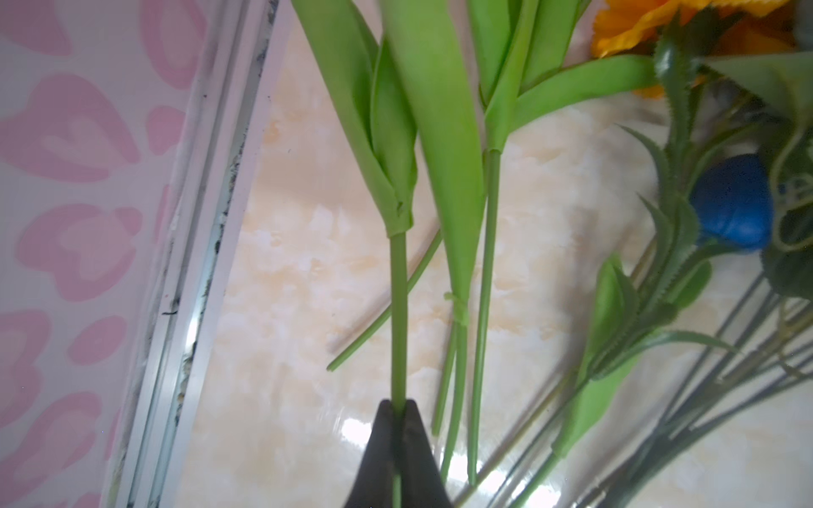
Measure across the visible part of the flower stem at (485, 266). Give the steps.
True size ~ 18.1 cm
Opposite edges: (472, 484), (493, 149)
Size in pixels = sqrt((493 - 472)**2 + (484 - 149)**2) = 336 px
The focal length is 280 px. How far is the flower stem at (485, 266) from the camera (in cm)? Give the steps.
Depth = focal length * true size / size in pixels = 280 * 18.1 / 336 = 15.1 cm
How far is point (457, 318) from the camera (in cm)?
15.9
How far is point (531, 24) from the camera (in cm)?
13.7
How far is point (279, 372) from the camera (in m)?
0.177
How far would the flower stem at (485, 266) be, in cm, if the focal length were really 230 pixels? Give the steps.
Depth = focal length * true size / size in pixels = 230 * 18.1 / 336 = 12.4 cm
